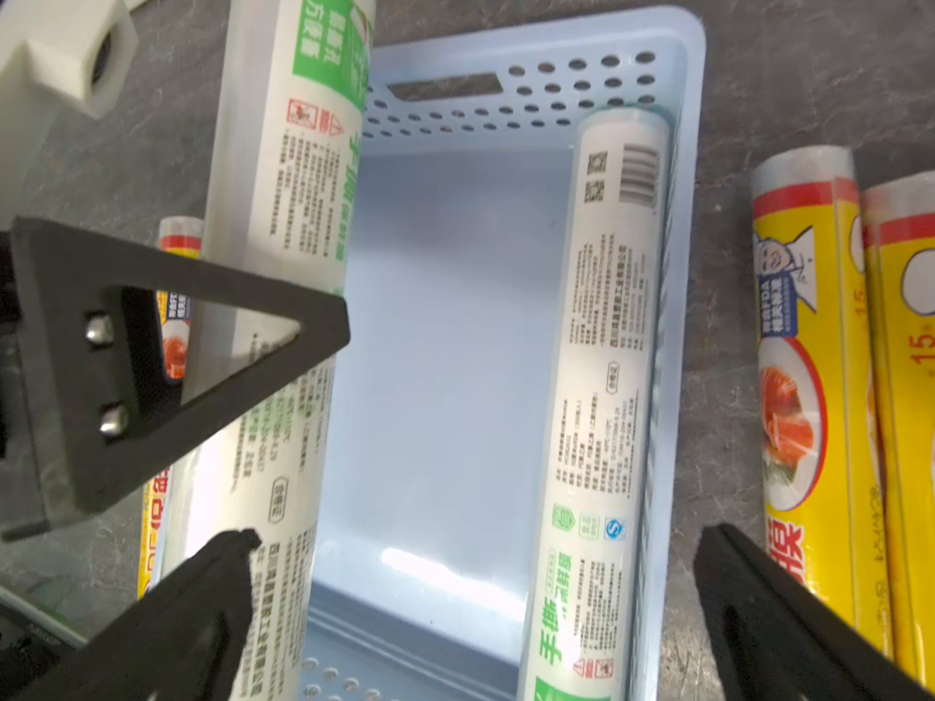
Does the direction the gripper faces take it within 0.02 m of the blue basket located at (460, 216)? Reply YES or NO. -> YES.
Compute the distance along the gripper's forward axis from the finger tips to the blue basket. [m] Tell me briefly. -> 0.236 m from the fingertips.
